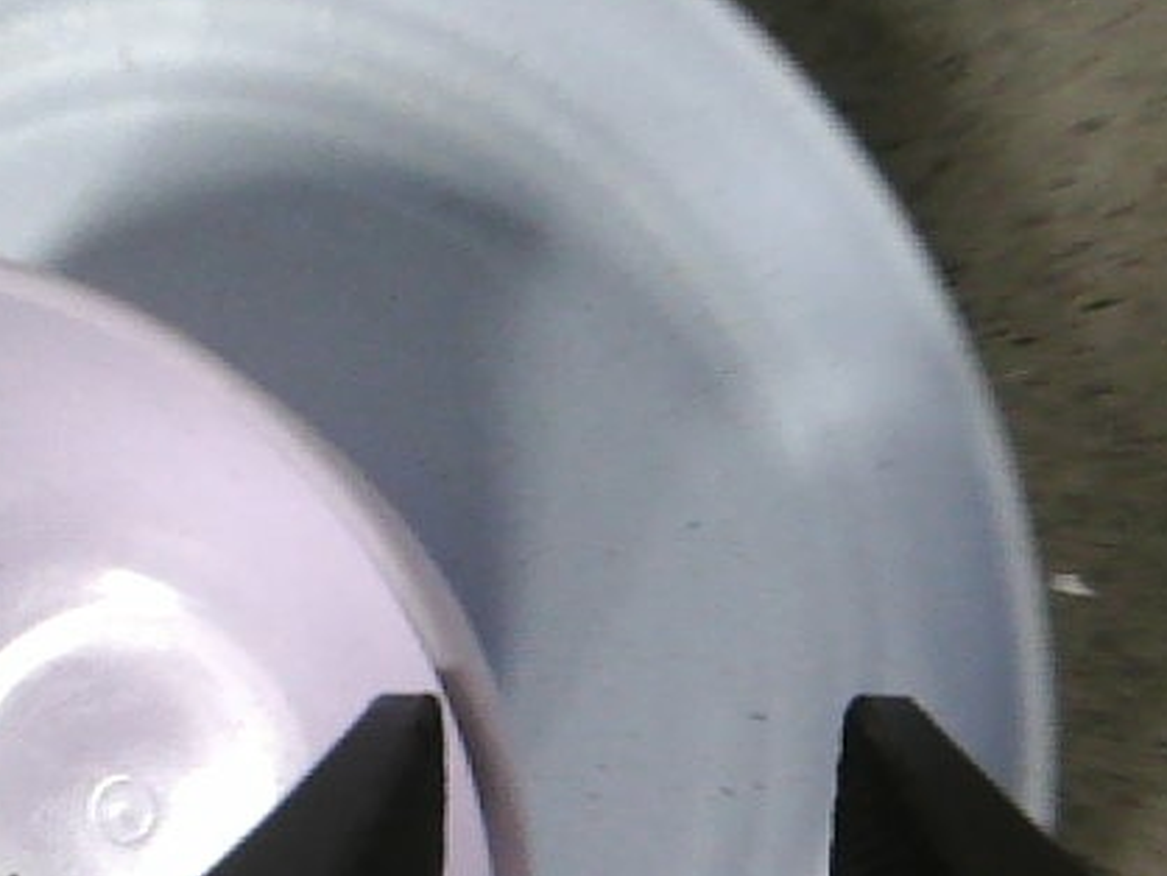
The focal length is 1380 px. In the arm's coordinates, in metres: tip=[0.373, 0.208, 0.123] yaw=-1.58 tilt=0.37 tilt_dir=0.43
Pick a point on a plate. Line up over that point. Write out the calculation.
Plate: at (364, 104)
Where the gripper would land: (716, 679)
Gap right in the image: about -0.046 m
Gap up in the image: about 0.072 m
Image right, in the arm's axes = (cos(yaw), sin(yaw)) = (cos(-1.58), sin(-1.58)) = (-0.009, -1.000)
Image up, in the arm's axes = (-sin(yaw), cos(yaw)) = (1.000, -0.009)
Move = gap right * image right + gap up * image up = -0.046 * (-0.009, -1.000) + 0.072 * (1.000, -0.009) = (0.072, 0.045) m
Goal = tip + move = (0.373, 0.208) + (0.072, 0.045) = (0.445, 0.253) m
Length of the move = sqrt(0.072^2 + 0.045^2) = 0.085 m
Lined up already (within 0.02 m)? 0.085 >= 0.02, so no
